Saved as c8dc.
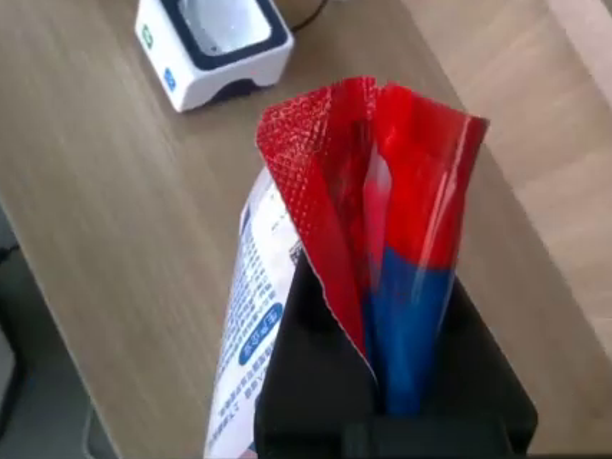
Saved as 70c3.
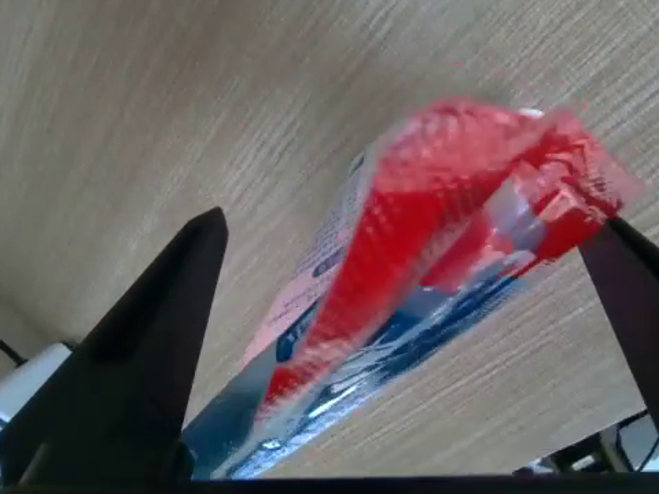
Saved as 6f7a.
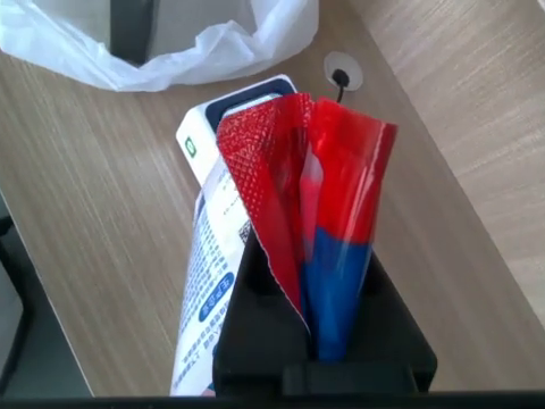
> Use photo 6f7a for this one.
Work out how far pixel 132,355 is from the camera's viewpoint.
about 29.7 cm
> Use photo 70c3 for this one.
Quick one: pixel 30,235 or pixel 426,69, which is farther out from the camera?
pixel 30,235
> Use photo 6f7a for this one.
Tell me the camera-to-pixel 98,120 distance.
about 33.7 cm
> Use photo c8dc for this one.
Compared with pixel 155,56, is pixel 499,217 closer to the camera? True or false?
false
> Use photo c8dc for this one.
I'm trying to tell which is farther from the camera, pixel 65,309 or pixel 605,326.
pixel 605,326
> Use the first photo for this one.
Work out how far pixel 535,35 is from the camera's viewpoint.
about 41.8 cm
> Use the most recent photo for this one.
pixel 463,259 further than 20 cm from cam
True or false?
true
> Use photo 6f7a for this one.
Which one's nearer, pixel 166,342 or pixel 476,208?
pixel 166,342
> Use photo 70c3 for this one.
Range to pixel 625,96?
about 16.6 cm
